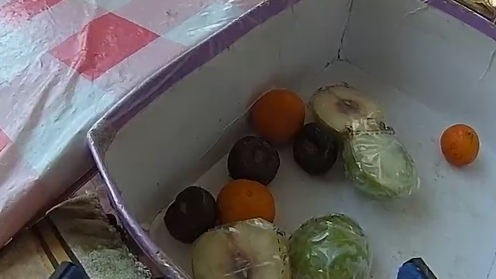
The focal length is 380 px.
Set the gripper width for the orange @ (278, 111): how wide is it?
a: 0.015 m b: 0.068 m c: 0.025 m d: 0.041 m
d

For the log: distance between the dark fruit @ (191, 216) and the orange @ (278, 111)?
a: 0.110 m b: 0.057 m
a

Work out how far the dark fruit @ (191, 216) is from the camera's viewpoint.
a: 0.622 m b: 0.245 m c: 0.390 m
b

